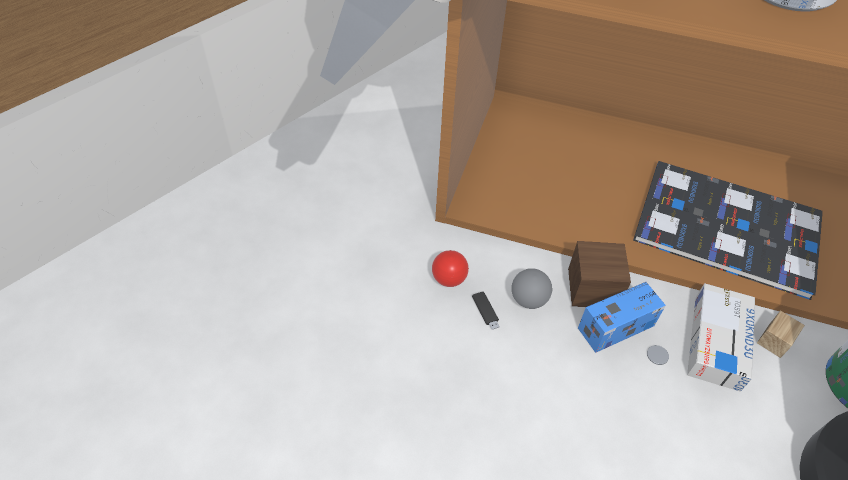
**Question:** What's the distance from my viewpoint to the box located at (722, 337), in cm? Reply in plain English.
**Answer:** The camera depth at the box located at (722, 337) is 61.6 cm.

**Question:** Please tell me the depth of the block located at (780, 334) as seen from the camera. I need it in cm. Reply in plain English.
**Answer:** Relative to the camera, the block located at (780, 334) sits at a depth of 62.3 cm.

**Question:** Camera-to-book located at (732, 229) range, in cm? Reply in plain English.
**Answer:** The photo places the book located at (732, 229) at a depth of 70.8 cm.

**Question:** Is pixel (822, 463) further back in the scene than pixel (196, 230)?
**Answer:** Nope.

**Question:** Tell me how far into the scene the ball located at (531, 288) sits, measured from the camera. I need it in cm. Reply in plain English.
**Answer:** The ball located at (531, 288) sits 63.4 cm from the camera.

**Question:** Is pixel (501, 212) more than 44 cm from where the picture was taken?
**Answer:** Yep.

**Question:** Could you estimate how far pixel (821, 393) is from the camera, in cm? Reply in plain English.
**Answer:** Along the camera's viewing axis, pixel (821, 393) is 61.3 cm out.

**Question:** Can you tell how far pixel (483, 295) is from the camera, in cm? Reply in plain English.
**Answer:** From the lens, pixel (483, 295) is about 66.3 cm away.

